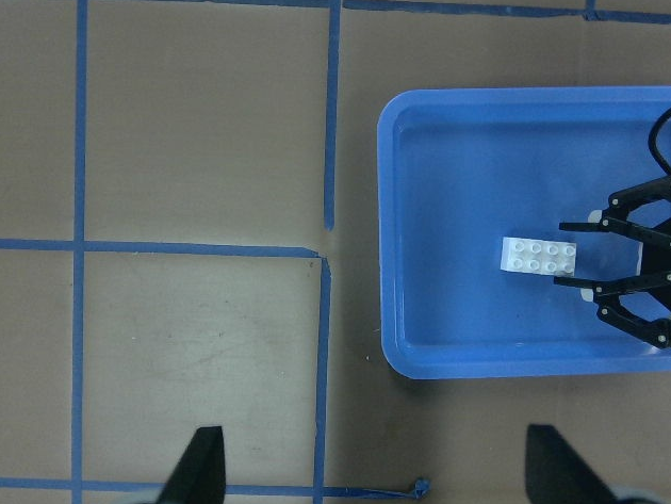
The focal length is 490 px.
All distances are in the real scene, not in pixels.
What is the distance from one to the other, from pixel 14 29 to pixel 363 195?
1.212 ft

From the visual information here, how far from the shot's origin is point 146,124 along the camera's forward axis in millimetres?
477

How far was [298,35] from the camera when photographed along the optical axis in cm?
47.4

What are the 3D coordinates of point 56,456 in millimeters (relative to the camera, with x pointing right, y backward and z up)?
(-277, -491, -204)

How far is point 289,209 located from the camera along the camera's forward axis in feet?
1.58

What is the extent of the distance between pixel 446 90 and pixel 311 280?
8.94 inches

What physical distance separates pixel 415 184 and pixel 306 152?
0.364ft

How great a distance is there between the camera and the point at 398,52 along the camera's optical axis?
0.47 metres

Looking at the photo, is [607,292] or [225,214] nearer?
[607,292]

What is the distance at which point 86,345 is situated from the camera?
487mm

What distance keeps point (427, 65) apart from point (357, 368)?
0.995 feet

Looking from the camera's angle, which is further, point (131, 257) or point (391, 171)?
point (131, 257)

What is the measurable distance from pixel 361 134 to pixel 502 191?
0.15m

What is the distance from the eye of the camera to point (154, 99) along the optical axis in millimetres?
476

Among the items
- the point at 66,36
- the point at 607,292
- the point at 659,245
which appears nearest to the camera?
the point at 659,245

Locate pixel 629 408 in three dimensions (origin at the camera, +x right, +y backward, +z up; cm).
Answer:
(29.7, -49.4, -15.8)

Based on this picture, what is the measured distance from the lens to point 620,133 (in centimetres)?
48.0

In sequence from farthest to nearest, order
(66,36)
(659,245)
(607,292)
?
1. (66,36)
2. (607,292)
3. (659,245)

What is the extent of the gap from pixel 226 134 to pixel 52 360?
11.03 inches

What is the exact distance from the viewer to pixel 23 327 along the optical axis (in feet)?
1.59

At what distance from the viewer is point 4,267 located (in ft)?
1.58

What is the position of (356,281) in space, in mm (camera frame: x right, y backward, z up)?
(20, -486, -29)

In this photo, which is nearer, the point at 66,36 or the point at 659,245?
the point at 659,245
